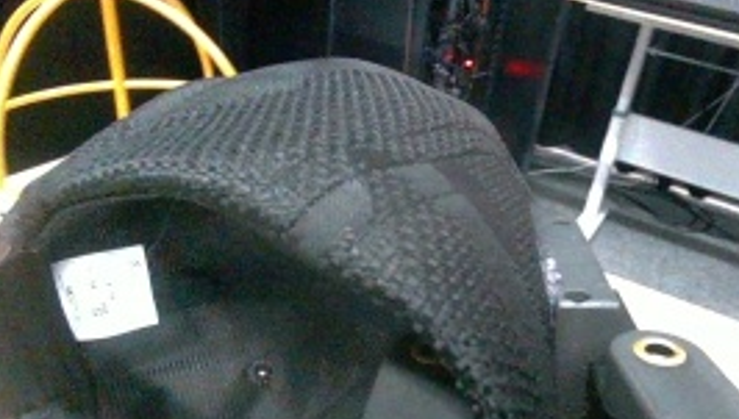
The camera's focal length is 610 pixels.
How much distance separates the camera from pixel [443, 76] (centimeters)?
211.3 centimeters
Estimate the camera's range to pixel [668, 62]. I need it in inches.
70.9 inches
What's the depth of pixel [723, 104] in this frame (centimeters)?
174.5 centimeters
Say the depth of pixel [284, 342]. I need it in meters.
0.144 meters
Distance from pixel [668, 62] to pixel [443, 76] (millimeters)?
743 millimeters
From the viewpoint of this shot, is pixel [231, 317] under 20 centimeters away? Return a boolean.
true
